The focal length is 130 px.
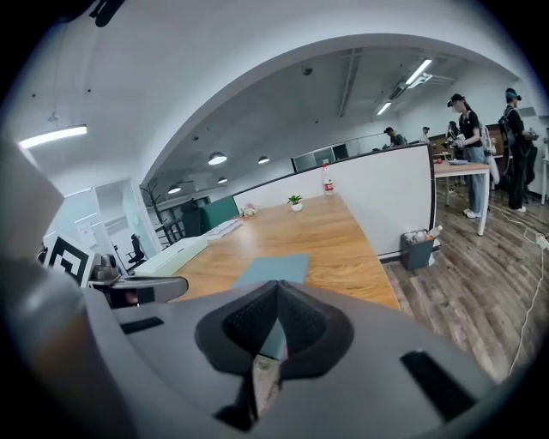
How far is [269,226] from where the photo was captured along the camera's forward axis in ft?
2.04

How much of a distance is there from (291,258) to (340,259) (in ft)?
0.37

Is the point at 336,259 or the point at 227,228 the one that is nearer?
the point at 336,259

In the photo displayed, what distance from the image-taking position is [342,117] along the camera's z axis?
4203mm

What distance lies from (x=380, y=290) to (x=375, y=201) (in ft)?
3.06

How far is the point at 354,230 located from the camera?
34.7 centimetres

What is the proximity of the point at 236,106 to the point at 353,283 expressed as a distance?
13.461ft

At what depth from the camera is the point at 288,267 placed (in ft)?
0.88

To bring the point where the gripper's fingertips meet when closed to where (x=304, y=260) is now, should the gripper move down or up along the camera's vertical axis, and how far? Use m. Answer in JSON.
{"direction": "down", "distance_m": 0.041}

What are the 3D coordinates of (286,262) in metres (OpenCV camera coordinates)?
(0.017, 0.104, 0.288)

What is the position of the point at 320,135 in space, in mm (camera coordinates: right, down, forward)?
(1743, -3449, 4772)

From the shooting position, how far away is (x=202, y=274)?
352 mm

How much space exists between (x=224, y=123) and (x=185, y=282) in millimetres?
4333

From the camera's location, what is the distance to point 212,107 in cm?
118.4

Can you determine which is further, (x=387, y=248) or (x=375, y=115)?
(x=375, y=115)

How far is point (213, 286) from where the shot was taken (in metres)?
0.28

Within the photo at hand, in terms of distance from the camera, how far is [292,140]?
5147mm

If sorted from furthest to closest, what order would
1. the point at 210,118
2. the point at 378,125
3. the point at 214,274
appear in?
the point at 378,125, the point at 210,118, the point at 214,274

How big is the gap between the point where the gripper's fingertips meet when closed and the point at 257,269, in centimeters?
20.3

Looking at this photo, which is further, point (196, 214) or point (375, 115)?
point (375, 115)

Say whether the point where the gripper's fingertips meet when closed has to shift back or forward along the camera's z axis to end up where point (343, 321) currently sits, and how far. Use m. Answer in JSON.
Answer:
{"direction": "back", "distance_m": 0.061}

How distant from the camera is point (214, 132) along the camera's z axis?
3.33 metres

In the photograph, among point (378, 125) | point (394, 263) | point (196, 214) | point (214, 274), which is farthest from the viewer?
point (378, 125)

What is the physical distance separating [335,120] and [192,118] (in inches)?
211.17

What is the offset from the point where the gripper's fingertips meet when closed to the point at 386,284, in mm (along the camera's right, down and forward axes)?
(176, 52, 50)

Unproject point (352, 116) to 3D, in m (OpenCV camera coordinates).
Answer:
(2.994, -4.088, 4.028)

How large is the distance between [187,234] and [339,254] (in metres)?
1.90
